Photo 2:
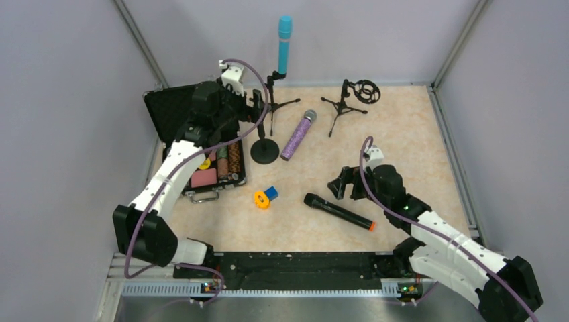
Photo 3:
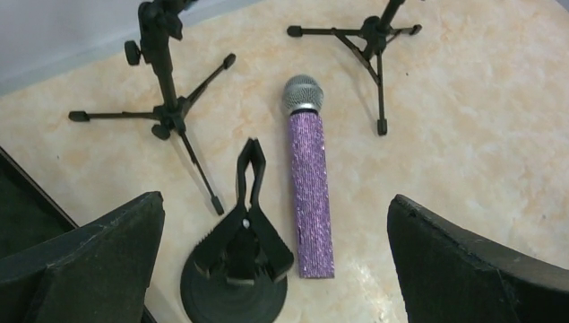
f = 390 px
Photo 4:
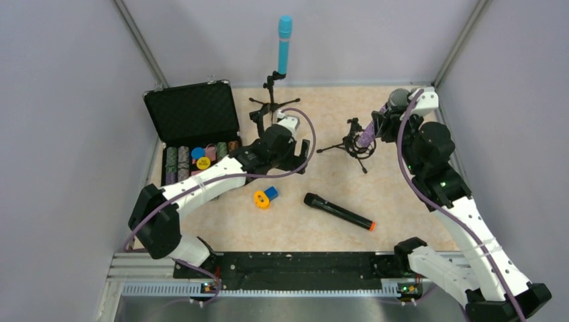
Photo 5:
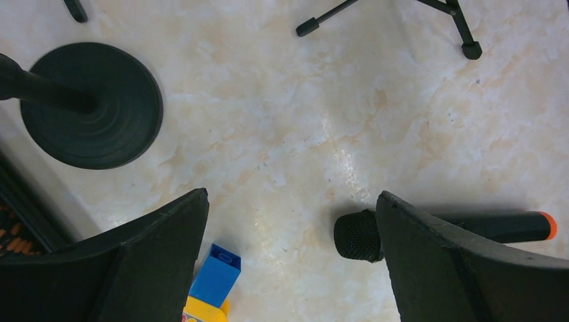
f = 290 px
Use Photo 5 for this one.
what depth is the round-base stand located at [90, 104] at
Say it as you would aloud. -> Twenty-three centimetres.
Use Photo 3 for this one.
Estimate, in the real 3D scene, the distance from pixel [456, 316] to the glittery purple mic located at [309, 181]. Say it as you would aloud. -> Thirty-three centimetres.
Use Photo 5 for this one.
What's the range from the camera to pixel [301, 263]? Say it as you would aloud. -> Twenty-nine centimetres.
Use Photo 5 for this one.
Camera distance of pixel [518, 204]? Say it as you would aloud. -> Thirty-three centimetres.
